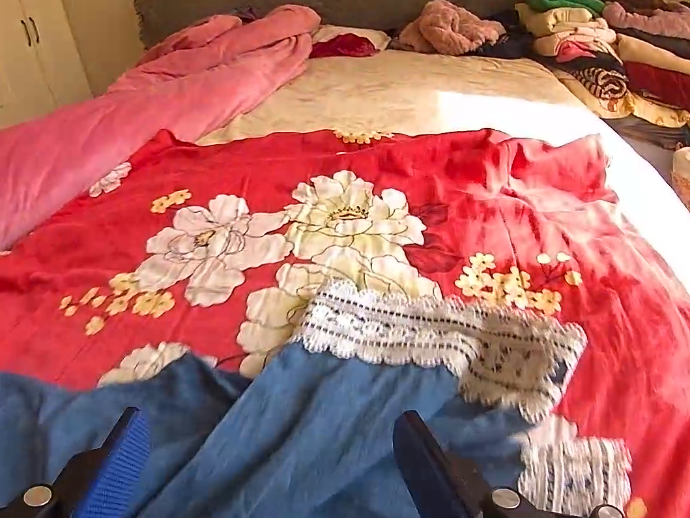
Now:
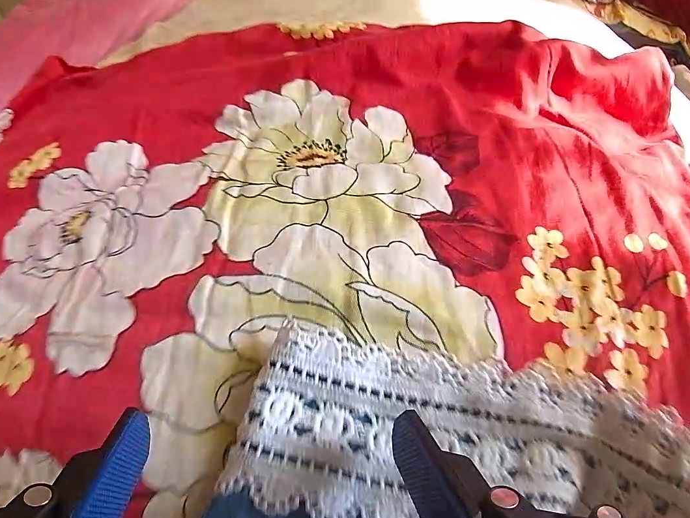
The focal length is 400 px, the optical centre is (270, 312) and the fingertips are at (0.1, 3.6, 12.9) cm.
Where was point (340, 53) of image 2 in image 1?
[371, 154]
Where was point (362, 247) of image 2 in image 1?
[369, 256]
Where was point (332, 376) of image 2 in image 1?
[347, 299]
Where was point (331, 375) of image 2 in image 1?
[346, 299]
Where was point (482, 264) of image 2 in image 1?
[436, 268]
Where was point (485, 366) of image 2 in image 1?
[425, 302]
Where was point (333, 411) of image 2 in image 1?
[346, 315]
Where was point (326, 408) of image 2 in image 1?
[343, 313]
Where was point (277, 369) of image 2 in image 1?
[321, 295]
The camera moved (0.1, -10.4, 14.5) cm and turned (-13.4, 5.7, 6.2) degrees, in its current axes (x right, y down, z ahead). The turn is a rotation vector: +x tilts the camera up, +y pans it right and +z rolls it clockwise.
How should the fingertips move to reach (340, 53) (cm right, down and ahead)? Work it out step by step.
Match in image 1: (371, 154)
Lens distortion: large, but it has little effect on this depth
With the camera's turn undone = (371, 154) rotated by (13.4, -5.7, -6.2) degrees = (315, 28)
Shift in x = 315 - 340 = -25 px
Pixels from centre = 315 - 270 = 45 px
Depth = (focal length × move right - pixels from centre × move ahead) / shift = (400 × 0.1 - 45 × 14.5) / (-25) = (40 - 652.5) / (-25) = -612.5 / (-25) = 24.5 cm
Right of the camera ≈ 5.1 cm
Down from the camera ≈ -19.0 cm
From the fingertips = (right, down, depth) - fingertips = (5.1, -19.0, 24.5) - (0.1, 3.6, 12.9) = (5.0, -22.6, 11.6) cm
If I closed now, would that point be between the fingertips? no
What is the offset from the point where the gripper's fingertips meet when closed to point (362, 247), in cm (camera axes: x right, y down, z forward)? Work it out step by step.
Match in image 1: (369, 256)
Lens distortion: small
With the camera's turn undone = (369, 256) rotated by (13.4, -5.7, -6.2) degrees = (321, 149)
Shift in y = 149 - 247 = -98 px
Pixels from centre = 149 - 312 = -163 px
Depth = (focal length × move down - pixels from centre × move ahead) / shift = (400 × (-10.4) - (-163) × 14.5) / (-98) = (-4160 - (-2363.5)) / (-98) = -1796.5 / (-98) = 18.3 cm
Right of the camera = (x - centre x) × depth / focal length = (362 - 270) × 18.3 / 400 = 4.2 cm
Down from the camera = (y - centre y) × depth / focal length = (247 - 312) × 18.3 / 400 = -3.0 cm
From the fingertips = (right, down, depth) - fingertips = (4.2, -3.0, 18.3) - (0.1, 3.6, 12.9) = (4.1, -6.6, 5.4) cm
If I closed now, would that point be between the fingertips? no
